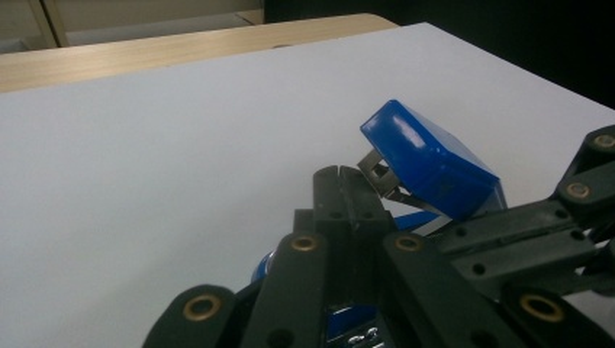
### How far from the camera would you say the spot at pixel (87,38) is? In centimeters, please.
The camera is 115.0 cm from the spot at pixel (87,38).

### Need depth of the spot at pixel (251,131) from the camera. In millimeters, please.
Estimated at 220 mm.

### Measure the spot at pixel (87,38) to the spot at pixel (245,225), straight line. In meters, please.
Roughly 1.363 m in a straight line.

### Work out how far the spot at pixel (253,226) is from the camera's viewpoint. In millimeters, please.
The depth is 164 mm.

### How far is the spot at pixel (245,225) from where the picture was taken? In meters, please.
It's about 0.164 m away.

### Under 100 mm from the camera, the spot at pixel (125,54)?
No.

